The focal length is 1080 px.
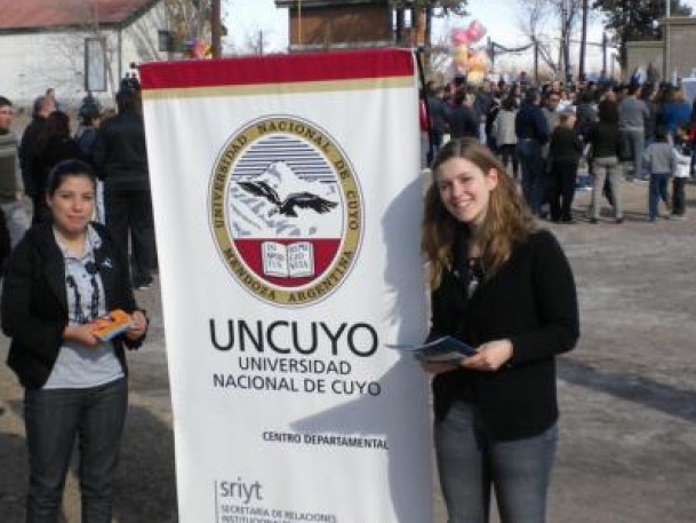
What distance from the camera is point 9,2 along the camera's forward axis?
208ft

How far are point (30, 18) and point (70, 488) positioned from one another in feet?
193

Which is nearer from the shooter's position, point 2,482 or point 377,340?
point 377,340

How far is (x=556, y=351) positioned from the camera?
133 inches

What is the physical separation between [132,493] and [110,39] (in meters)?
53.1

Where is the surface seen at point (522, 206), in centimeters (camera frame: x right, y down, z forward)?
(56, -18, 348)

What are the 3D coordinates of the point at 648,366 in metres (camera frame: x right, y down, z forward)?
(2.11, 0.74, 7.69)

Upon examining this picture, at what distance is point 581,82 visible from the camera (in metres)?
35.4

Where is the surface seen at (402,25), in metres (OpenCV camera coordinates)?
(2.68, -11.52, 52.94)

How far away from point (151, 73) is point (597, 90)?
2178cm

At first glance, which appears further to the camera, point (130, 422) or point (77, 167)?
point (130, 422)

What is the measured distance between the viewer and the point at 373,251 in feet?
12.1

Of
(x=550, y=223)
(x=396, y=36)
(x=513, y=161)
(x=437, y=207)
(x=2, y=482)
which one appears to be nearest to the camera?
(x=437, y=207)

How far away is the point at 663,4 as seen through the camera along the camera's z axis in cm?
5601

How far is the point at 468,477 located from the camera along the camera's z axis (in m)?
3.59

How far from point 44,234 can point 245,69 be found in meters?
1.00

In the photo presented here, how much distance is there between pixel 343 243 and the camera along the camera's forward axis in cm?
373

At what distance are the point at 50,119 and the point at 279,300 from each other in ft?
23.9

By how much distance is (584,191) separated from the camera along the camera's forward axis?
19.8 m

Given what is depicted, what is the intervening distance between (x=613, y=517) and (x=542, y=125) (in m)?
11.6

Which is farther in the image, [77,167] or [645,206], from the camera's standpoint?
[645,206]

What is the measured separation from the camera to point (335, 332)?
3.80 metres

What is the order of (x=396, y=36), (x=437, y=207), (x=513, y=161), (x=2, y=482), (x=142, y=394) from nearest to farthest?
(x=437, y=207) → (x=2, y=482) → (x=142, y=394) → (x=513, y=161) → (x=396, y=36)
